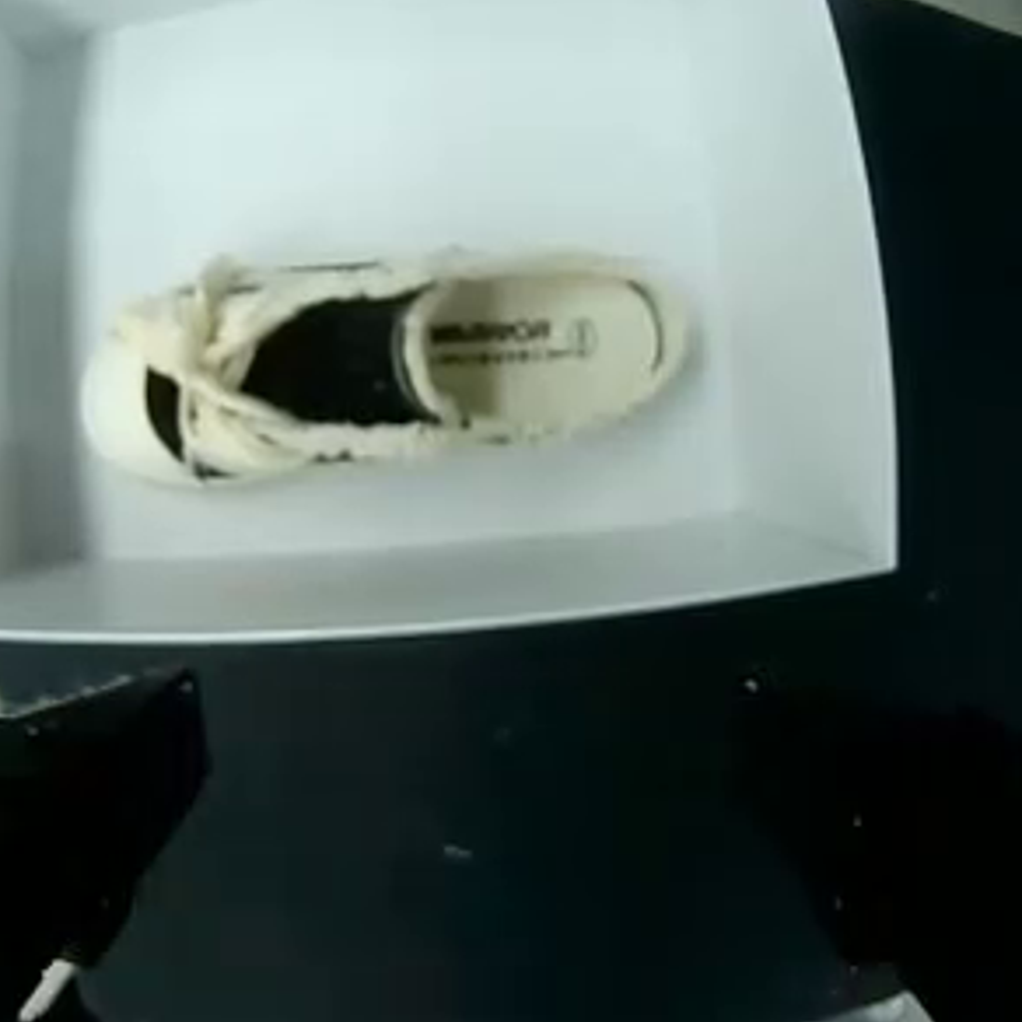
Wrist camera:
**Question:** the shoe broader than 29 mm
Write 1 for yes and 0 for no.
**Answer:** 1

